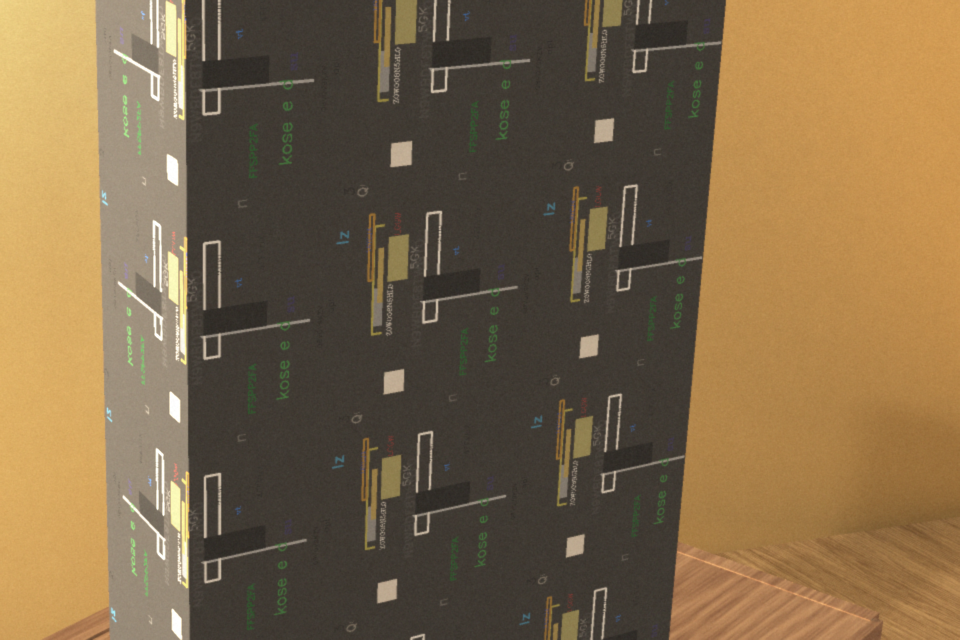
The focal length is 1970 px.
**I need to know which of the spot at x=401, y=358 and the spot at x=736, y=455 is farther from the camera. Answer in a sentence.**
The spot at x=736, y=455 is further away.

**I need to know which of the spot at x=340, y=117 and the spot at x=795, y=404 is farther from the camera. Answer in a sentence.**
The spot at x=795, y=404 is further away.

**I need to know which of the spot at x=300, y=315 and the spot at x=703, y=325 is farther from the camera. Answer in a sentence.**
The spot at x=703, y=325 is further away.

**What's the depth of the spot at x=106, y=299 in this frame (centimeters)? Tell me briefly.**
Approximately 56.7 cm.

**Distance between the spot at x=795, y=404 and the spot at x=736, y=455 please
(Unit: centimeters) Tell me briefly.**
About 16.3 cm.

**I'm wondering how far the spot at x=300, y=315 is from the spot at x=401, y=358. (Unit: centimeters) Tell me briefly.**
Somewhere around 3.7 cm.

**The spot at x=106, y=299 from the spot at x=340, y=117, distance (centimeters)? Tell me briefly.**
Just about 9.7 cm.

